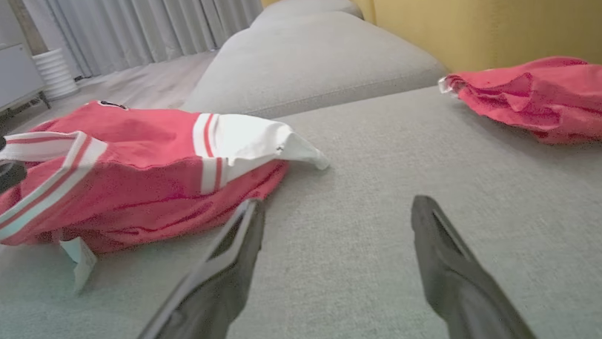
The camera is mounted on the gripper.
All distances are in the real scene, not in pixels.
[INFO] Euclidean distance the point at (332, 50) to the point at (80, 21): 368.2 cm.
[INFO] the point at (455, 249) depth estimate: 8.5 cm.
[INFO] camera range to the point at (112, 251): 28.3 cm.
